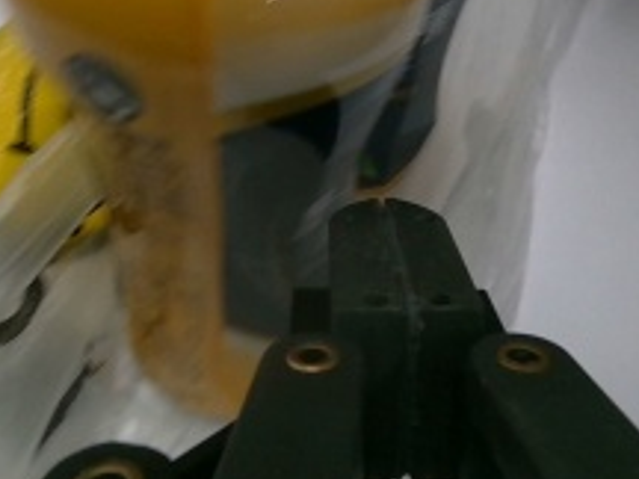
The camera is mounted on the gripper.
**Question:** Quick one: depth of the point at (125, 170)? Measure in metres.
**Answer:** Estimated at 0.092 m.

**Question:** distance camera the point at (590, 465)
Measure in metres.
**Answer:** Looks like 0.055 m.

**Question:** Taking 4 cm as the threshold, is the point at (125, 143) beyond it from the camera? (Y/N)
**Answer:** Y

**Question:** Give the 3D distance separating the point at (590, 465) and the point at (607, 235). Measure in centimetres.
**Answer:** It comes to 18.2 cm.

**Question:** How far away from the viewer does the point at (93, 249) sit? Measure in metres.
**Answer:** Close to 0.184 m.

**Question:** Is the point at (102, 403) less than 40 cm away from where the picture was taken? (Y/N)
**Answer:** Y

